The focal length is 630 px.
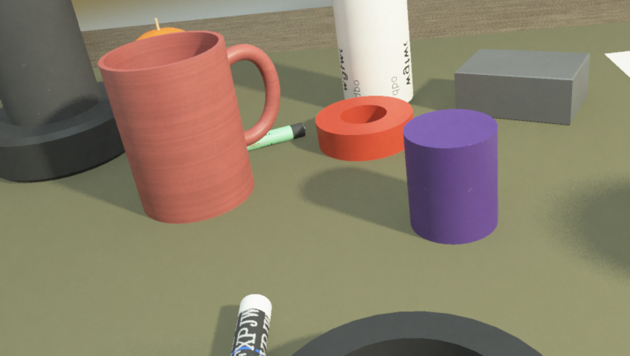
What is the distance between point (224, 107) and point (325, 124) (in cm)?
8.7

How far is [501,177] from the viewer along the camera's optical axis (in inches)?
14.52

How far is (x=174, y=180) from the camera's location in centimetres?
35.9

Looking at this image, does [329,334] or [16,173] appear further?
[16,173]

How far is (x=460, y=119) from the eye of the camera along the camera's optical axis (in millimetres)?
319

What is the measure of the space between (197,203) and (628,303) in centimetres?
22.7

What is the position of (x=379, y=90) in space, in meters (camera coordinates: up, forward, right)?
(0.064, 0.461, 0.047)

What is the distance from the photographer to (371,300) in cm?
28.9

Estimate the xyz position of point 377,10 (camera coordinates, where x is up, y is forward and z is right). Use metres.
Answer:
(0.115, 0.434, 0.043)

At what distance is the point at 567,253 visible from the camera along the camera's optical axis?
0.299 metres

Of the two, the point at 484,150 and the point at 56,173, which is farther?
the point at 56,173

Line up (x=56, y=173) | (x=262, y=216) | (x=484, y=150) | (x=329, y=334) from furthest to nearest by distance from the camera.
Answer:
1. (x=56, y=173)
2. (x=262, y=216)
3. (x=484, y=150)
4. (x=329, y=334)

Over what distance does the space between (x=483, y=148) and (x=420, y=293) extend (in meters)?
0.073

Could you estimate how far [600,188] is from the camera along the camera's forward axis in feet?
1.130

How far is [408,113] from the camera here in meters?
0.422

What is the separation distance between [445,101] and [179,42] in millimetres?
205

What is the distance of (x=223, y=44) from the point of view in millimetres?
358

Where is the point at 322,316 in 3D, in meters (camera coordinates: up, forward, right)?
(-0.062, 0.284, 0.004)

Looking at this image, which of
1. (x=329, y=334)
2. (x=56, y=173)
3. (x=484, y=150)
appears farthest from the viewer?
(x=56, y=173)

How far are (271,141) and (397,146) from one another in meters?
0.091

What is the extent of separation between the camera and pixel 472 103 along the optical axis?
444 millimetres

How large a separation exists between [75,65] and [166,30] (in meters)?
0.105

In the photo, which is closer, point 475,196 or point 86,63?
point 475,196
